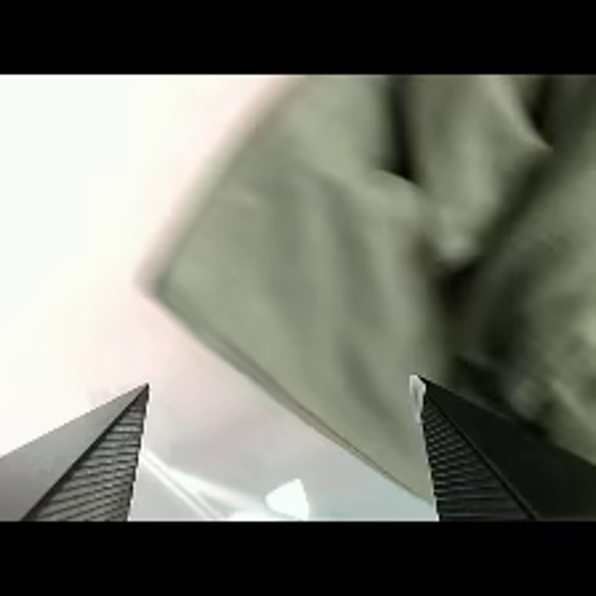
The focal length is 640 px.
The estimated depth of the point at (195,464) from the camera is 0.24 metres.
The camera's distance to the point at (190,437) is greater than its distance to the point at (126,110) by 0.04 metres.
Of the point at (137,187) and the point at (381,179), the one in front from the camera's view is the point at (137,187).
